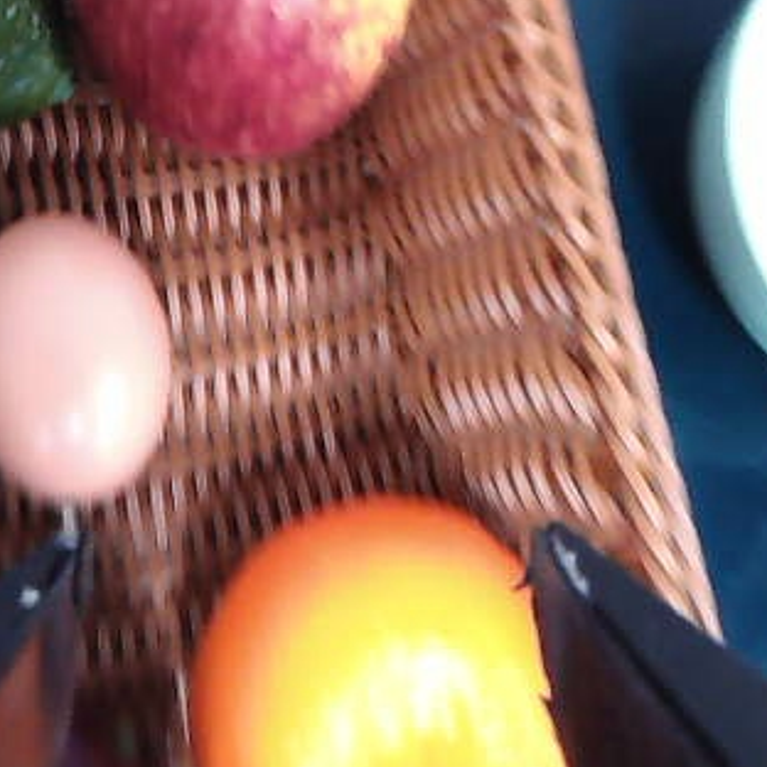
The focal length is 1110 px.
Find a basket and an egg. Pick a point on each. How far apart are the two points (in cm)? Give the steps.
Basket: pixel (401, 306), depth ≈ 27.4 cm
Egg: pixel (62, 330), depth ≈ 22.1 cm
Difference across the image ≈ 7.1 cm
Depth difference = 27.4 − 22.1 = 5.3 cm
Total distance = √(difference across the image² + depth difference²) = √(7.1² + 5.3²) = 8.9 cm
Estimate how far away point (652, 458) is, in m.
0.228
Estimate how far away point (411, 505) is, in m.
0.232
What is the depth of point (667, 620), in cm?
10.3
